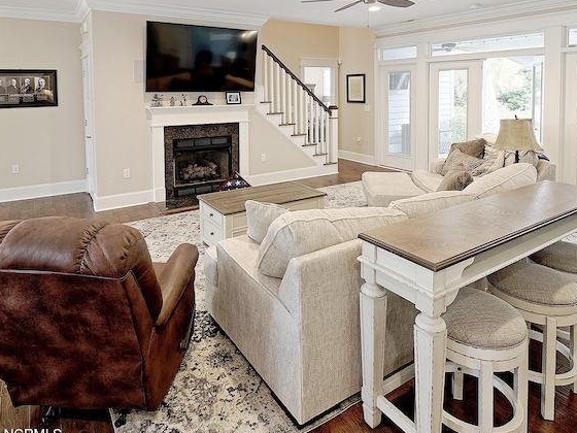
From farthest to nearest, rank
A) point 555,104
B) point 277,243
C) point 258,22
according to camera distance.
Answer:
point 258,22 → point 555,104 → point 277,243

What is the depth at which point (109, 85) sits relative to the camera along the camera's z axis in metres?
5.91

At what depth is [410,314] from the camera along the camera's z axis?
2278mm

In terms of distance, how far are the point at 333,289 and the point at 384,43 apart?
7.28 m

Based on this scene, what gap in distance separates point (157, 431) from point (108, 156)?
4.75 m

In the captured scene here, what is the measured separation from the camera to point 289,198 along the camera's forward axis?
4.38 metres

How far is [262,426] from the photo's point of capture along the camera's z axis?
2071mm

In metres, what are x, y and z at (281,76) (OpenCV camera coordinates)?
(-0.11, -2.30, 7.56)

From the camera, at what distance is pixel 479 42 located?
267 inches

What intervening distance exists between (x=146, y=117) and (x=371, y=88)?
451 cm

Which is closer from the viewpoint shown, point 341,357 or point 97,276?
point 97,276

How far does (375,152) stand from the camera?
898 cm

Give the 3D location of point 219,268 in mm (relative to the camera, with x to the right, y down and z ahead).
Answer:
(-395, 300, 2667)

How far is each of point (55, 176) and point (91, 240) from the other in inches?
233

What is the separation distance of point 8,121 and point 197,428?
5.93m

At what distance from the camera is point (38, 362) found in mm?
1889

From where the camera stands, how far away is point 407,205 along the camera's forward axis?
2.28 metres

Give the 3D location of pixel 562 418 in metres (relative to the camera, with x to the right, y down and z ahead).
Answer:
(1.23, 0.91, 2.10)

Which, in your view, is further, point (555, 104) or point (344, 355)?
point (555, 104)

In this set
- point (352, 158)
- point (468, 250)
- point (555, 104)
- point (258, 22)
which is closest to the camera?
point (468, 250)

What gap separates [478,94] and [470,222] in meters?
5.68

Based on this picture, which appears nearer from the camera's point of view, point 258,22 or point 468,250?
point 468,250

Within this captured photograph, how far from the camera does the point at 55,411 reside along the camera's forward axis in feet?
7.06
